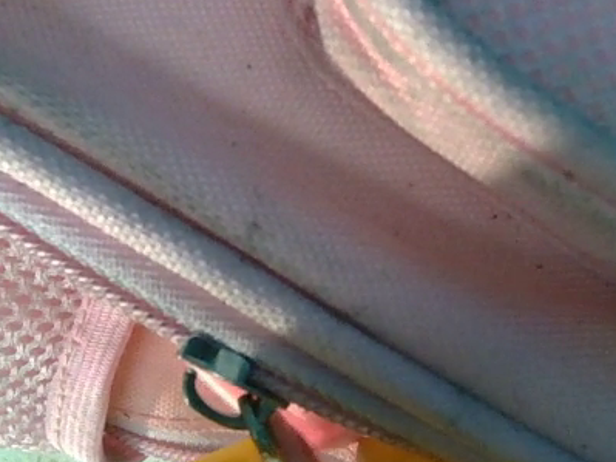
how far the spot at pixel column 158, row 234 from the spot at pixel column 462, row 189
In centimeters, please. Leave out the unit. 3.8
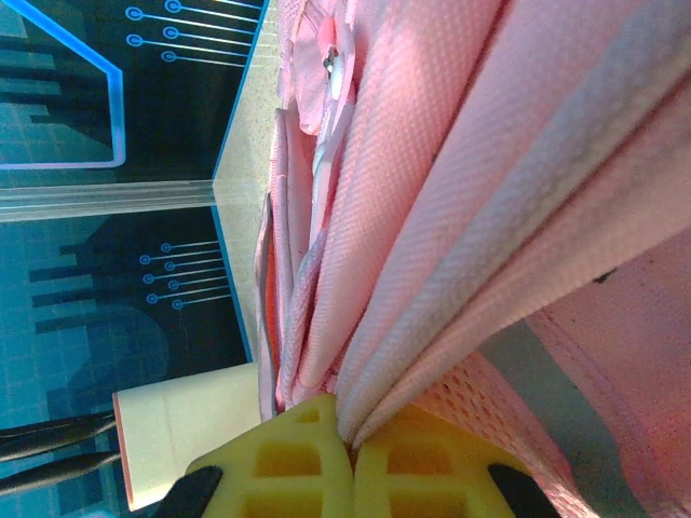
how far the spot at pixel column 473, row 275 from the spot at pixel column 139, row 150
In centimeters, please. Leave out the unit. 74.0
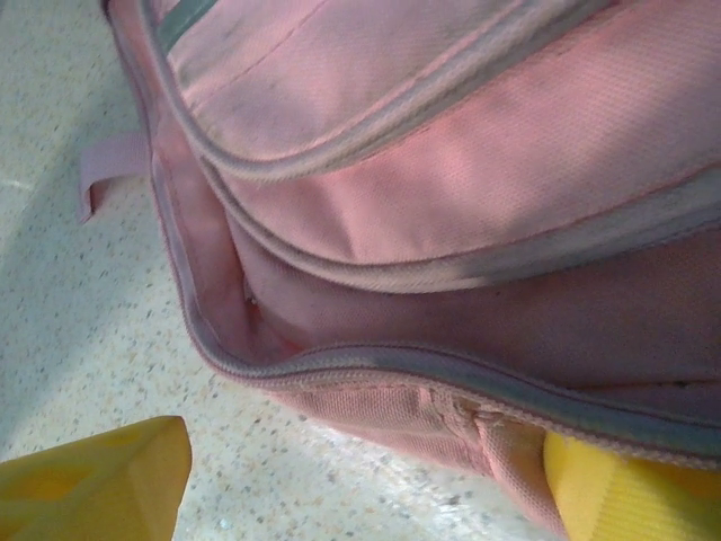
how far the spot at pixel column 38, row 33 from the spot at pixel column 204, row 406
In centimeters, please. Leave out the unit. 30.2
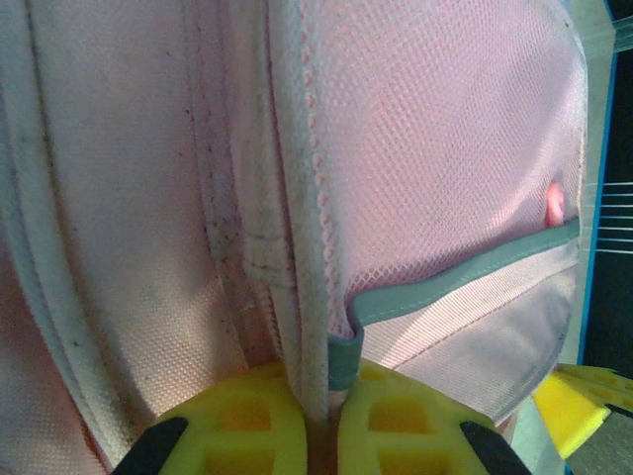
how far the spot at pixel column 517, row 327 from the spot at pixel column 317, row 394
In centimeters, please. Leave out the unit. 12.0
